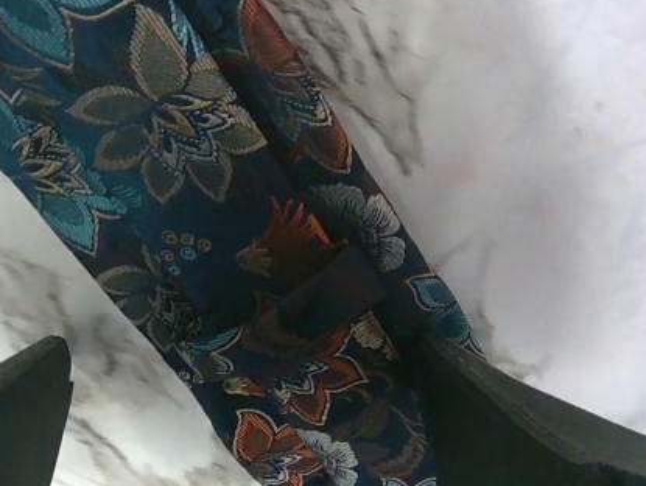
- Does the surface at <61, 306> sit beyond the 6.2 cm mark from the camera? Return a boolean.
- True
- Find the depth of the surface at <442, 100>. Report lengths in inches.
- About 4.7 in.
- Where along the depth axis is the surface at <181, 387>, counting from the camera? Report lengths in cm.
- About 15.8 cm.
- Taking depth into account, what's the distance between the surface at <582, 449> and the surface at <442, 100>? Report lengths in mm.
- About 68 mm.
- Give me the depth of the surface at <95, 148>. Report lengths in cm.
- About 11.0 cm.
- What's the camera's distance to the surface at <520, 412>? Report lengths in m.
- About 0.094 m.
